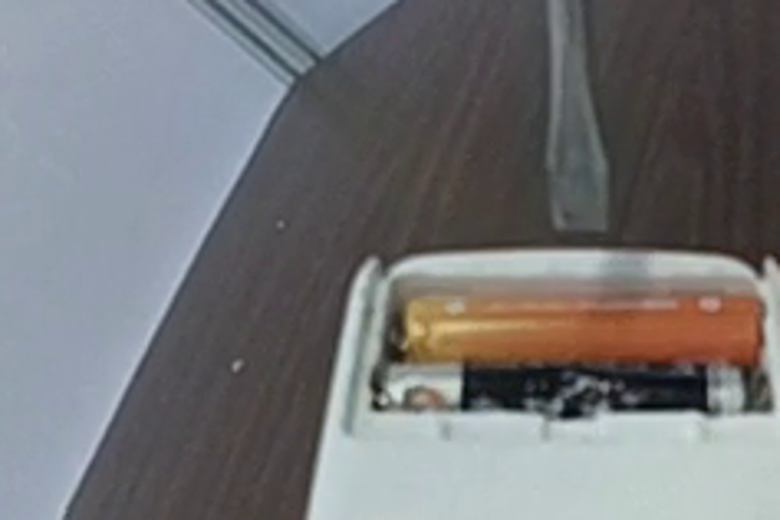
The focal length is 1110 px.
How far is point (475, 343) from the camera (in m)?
0.131
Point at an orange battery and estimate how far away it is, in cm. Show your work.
Pixel: (617, 324)
Edge pixels: (402, 325), (761, 329)
Size in pixels = √((761 - 402)² + (329 - 325)²) = 359 px
Actual size ≈ 4.3 cm
Depth = focal length × actual size / size in pixels = 1110 × 4.3 / 359 = 13.3 cm
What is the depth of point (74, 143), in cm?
70.2
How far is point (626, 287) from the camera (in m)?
0.136
